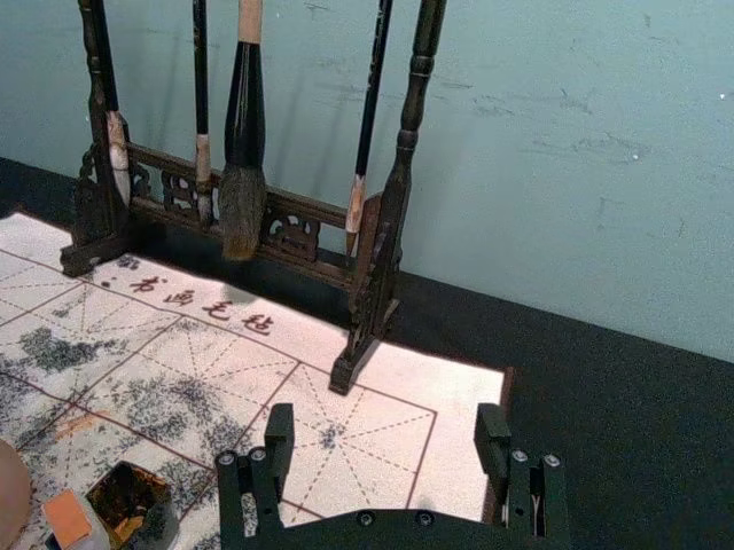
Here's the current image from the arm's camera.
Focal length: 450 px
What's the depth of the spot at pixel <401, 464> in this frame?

By my estimate, the spot at pixel <401, 464> is 10.2 inches from the camera.

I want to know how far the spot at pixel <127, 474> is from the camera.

The depth of the spot at pixel <127, 474> is 7.7 inches.

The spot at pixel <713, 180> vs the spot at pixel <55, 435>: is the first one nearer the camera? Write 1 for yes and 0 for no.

0

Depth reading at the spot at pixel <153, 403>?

The camera is separated from the spot at pixel <153, 403> by 10.7 inches.

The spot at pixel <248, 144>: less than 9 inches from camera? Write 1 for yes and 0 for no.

0

